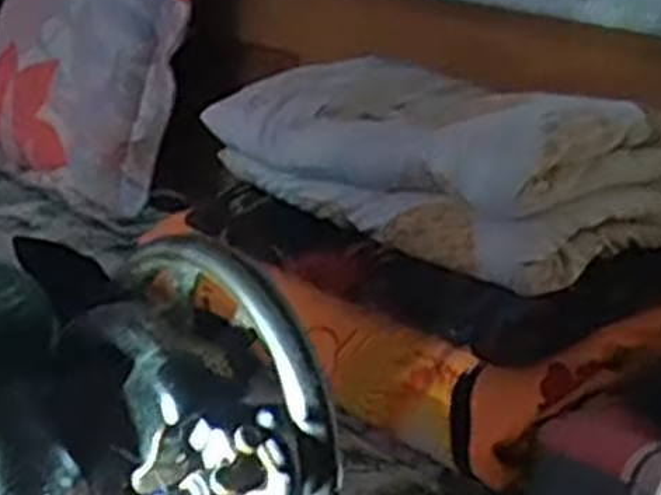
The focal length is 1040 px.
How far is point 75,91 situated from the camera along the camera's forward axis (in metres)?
1.512

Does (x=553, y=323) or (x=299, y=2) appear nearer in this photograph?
(x=553, y=323)

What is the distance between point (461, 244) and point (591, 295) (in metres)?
0.127

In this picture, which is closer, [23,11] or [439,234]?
[439,234]

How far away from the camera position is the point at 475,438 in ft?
2.741

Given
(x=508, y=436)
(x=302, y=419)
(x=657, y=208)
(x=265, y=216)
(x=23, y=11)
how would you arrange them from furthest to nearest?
(x=23, y=11)
(x=265, y=216)
(x=657, y=208)
(x=508, y=436)
(x=302, y=419)

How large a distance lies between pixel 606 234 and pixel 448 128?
0.616ft

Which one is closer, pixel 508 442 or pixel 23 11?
pixel 508 442

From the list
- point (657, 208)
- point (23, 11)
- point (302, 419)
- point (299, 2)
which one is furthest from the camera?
point (23, 11)

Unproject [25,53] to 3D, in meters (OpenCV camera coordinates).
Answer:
(-0.463, -0.295, 1.637)

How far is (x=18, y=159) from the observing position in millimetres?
1656

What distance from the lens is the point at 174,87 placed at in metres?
1.512

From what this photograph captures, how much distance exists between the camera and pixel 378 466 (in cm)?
90.7

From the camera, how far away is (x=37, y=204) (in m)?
1.476

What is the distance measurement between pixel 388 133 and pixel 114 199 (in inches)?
26.46

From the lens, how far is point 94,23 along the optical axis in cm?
150.7

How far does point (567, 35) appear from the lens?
110.9cm

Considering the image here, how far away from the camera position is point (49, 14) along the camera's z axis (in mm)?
1611

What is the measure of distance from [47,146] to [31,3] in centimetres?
26.5

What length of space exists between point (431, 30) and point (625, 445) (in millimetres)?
612

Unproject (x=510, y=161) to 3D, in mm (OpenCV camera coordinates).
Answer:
(144, -69, 828)

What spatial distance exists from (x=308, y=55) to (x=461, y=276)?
0.604 meters

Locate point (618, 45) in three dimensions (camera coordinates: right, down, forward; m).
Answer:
(0.300, -0.211, 1.073)
